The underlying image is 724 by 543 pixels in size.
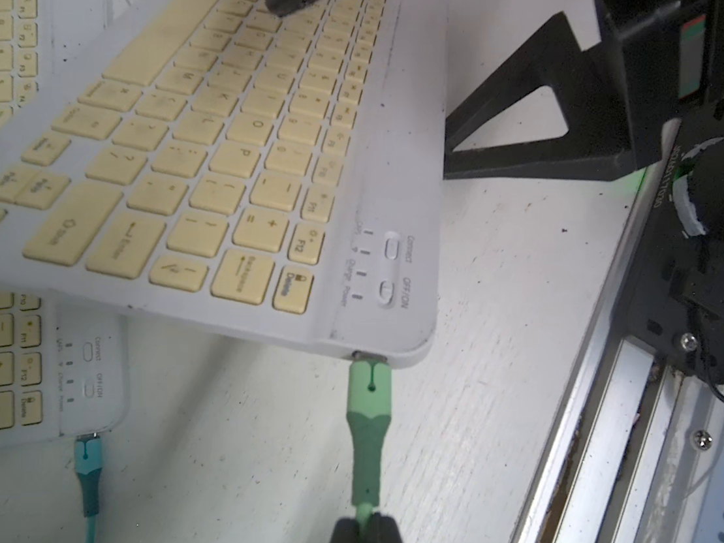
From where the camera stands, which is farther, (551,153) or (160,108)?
(551,153)

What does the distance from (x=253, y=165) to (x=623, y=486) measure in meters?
0.24

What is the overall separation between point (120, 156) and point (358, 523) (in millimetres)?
112

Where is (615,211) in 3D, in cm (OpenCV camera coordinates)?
(15.2, -3.3, 26.2)

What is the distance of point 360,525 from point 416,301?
53 mm

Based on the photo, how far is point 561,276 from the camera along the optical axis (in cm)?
24.9

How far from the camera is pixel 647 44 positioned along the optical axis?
12.7cm

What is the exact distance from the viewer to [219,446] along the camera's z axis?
8.23 inches

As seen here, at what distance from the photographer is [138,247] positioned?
11.4 centimetres

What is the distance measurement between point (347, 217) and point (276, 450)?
131mm

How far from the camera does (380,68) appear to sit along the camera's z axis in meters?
0.18

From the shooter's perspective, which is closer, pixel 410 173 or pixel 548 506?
pixel 410 173

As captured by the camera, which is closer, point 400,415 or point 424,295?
point 424,295

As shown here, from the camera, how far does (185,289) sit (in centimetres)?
11.0

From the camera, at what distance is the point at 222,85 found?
0.16 metres

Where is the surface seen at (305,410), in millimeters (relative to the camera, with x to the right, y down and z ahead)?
(-28, 65, 217)

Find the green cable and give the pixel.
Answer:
(366, 502)

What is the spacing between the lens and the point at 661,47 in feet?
0.42
